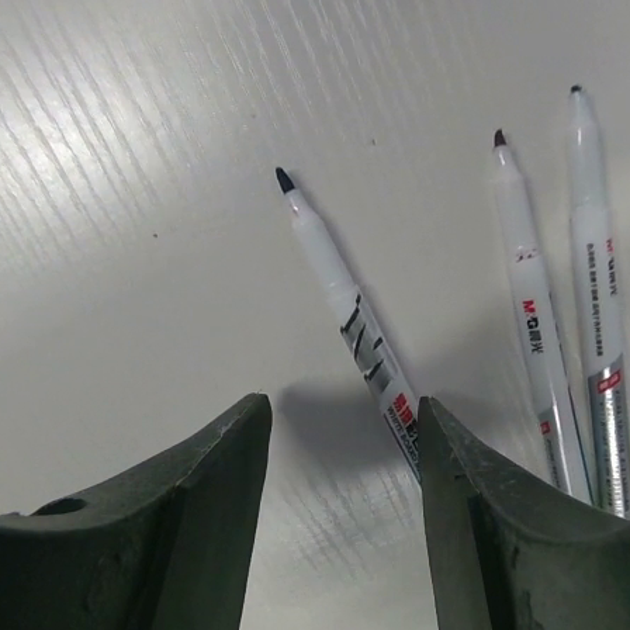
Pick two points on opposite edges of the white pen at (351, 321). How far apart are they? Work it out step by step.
Actual span ≈ 1.0 cm
Edge pixels: (339, 328), (371, 312)
Span in pixels = √((371 - 339)² + (328 - 312)²) = 36 px
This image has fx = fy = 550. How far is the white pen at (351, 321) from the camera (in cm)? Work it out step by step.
Distance from the camera = focal length × actual span / span in pixels = 550 × 1.0 / 36 = 15.3 cm
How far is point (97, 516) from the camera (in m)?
0.07
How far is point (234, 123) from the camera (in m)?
0.14
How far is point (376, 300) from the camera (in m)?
0.15
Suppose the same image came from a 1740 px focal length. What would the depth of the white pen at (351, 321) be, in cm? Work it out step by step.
Distance from the camera = focal length × actual span / span in pixels = 1740 × 1.0 / 36 = 48.3 cm
